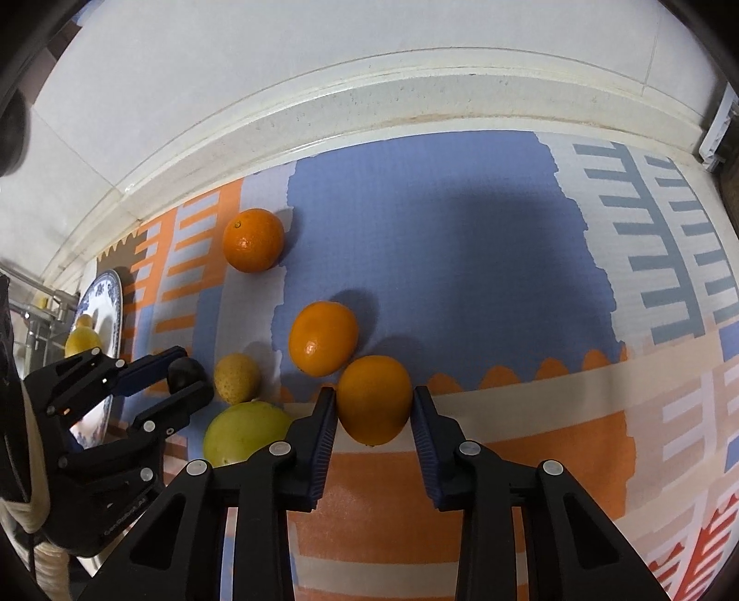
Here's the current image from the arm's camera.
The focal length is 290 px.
the larger orange at <324, 334> camera depth = 12 cm
width of the larger orange at <324, 334> in scene = 3 cm
the green apple at <239, 431>–the larger orange at <324, 334> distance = 5 cm
